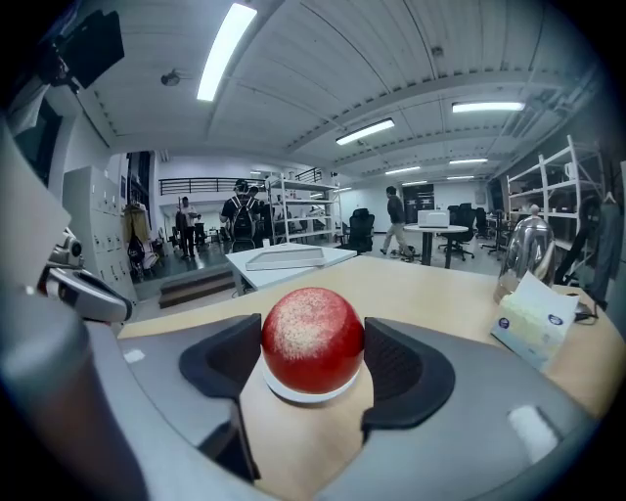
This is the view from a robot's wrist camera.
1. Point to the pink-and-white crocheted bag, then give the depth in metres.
This photo doesn't show any pink-and-white crocheted bag.
2. Is point (335, 154) or the apple the nearer one?
The apple.
3. Estimate how far from the lens point (195, 306) is. [metres]
1.60 m.
